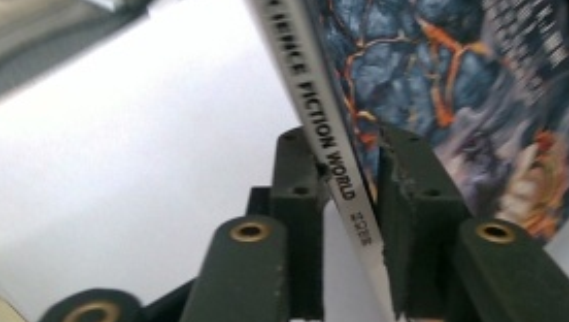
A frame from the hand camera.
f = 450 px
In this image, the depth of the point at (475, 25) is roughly 18.9 cm.
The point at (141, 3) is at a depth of 196.7 cm.
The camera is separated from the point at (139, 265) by 29.4 cm.
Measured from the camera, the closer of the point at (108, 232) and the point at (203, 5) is the point at (108, 232).
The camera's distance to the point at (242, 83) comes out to 42.9 cm.
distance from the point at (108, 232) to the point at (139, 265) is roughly 3.7 cm
